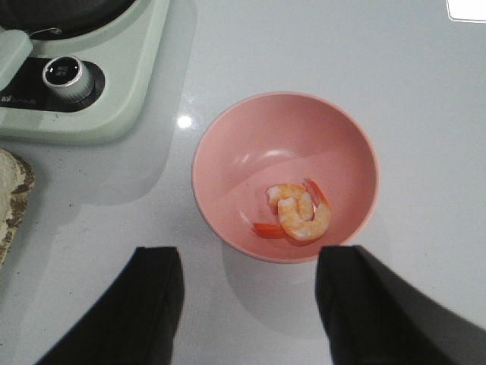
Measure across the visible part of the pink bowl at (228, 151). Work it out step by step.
True size ~ 13.4 cm
Opposite edges: (205, 220), (363, 132)
Apparent size = sqrt((363 - 205)**2 + (220 - 132)**2) = 181 px
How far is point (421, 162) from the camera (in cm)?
33.2
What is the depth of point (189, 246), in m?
0.314
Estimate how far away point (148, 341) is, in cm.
7.5
